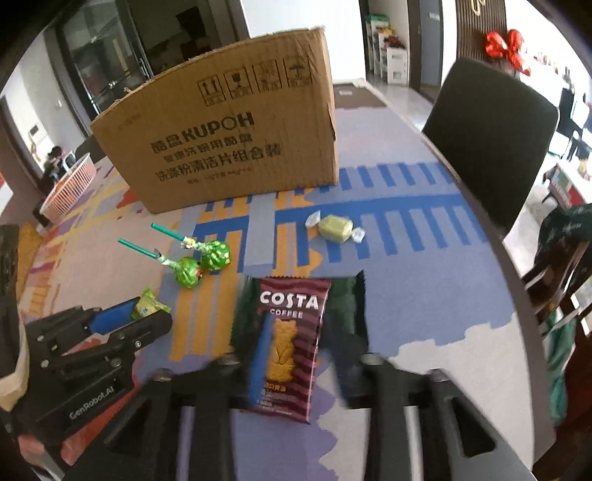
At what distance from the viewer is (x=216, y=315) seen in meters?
0.16

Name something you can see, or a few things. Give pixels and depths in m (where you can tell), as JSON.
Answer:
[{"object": "dark chair", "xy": [492, 137]}, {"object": "dark green packet", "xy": [345, 296], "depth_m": 0.143}, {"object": "maroon Costa Coffee biscuit packet", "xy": [290, 340], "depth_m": 0.114}, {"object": "pink-and-white basket", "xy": [70, 189]}]

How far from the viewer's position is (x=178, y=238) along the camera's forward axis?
0.479ft

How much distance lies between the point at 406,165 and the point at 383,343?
0.631ft

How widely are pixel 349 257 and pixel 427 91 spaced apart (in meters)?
3.48

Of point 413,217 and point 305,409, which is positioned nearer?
point 305,409

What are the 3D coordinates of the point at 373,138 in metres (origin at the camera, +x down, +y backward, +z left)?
(-0.154, -0.263, -0.098)

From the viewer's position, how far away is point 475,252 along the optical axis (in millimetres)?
153

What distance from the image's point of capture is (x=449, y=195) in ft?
0.62

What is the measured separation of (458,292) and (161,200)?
12.12 inches

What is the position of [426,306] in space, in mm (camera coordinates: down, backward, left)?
(36, -140, -90)

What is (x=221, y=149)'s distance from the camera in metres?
0.17

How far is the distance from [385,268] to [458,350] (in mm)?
83

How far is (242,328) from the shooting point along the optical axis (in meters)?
0.15

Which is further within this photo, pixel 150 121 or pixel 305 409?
pixel 150 121

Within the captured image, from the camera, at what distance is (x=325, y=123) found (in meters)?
0.15

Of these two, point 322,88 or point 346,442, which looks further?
point 322,88

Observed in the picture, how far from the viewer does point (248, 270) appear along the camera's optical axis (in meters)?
0.18
